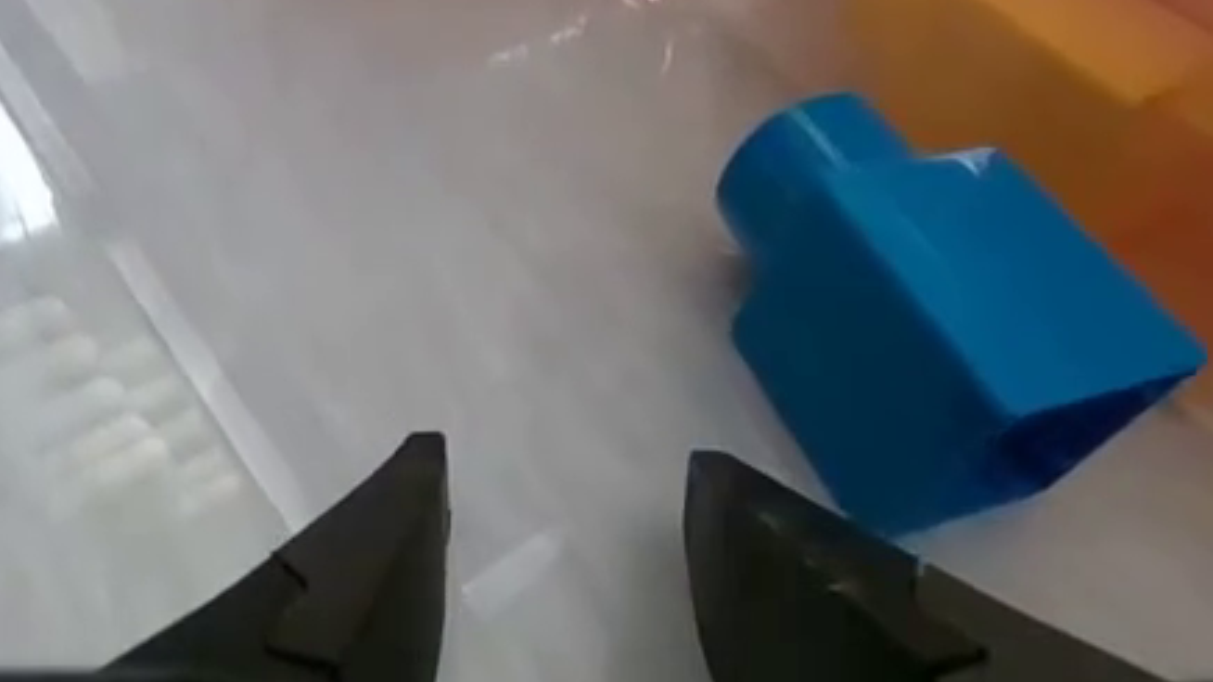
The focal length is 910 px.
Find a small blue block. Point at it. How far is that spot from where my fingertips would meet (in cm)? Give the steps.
Where the fingertips would meet: pixel (568, 496), depth ≈ 10.9 cm
Small blue block: pixel (958, 346), depth ≈ 10.2 cm
Ahead = object depth - fingertip depth = 10.2 - 10.9 = -0.7 cm
Right of the fingertips ≈ 4.4 cm
Down from the fingertips ≈ -1.8 cm
Distance = √(ahead² + right² + down²) = √((-0.7)² + 4.4² + (-1.8)²) = 4.8 cm
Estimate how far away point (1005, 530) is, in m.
0.126
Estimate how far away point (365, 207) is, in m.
0.152
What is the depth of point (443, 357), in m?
0.136
